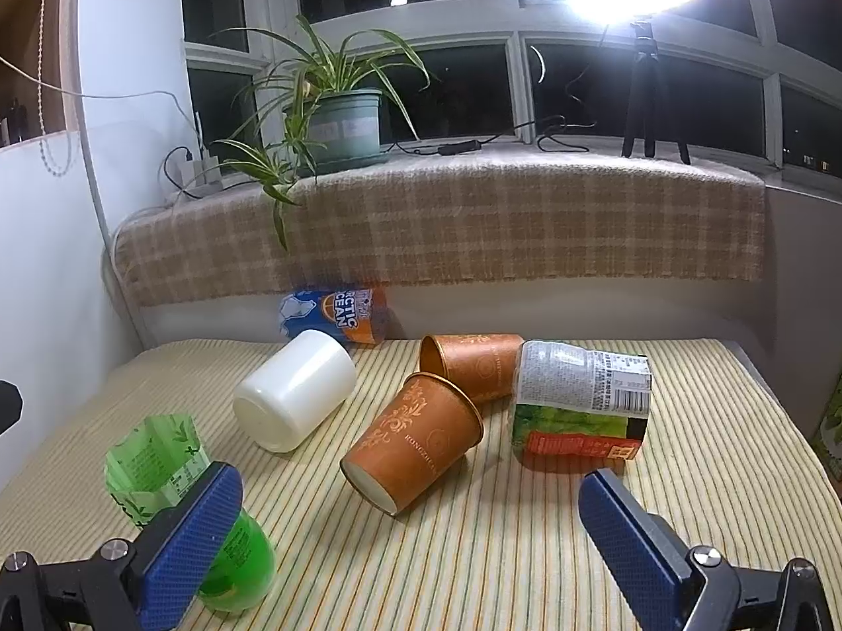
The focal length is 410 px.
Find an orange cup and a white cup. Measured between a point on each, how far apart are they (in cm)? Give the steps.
Orange cup: pixel (431, 422), depth ≈ 26.5 cm
White cup: pixel (310, 377), depth ≈ 33.0 cm
Gap in the image plane ≈ 9.9 cm
Depth gap = 33.0 − 26.5 = 6.5 cm
Distance = √(gap in the image plane² + depth gap²) = √(9.9² + 6.5²) = 11.8 cm
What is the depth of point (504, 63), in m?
0.943
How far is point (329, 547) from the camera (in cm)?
24.8
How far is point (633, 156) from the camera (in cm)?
42.8
